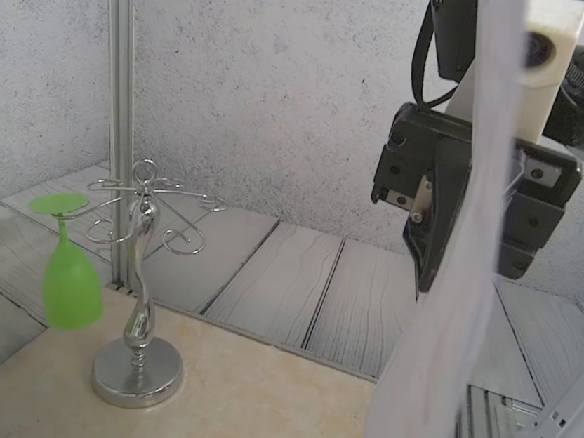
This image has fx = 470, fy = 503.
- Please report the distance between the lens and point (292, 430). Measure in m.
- 0.707 m
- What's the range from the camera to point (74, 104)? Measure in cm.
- 79.3 cm
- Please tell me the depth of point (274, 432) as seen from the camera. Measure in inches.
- 27.5 in
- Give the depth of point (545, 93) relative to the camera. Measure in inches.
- 9.5 in
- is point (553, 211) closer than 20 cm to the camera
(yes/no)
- no
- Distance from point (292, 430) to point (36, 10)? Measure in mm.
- 702 mm
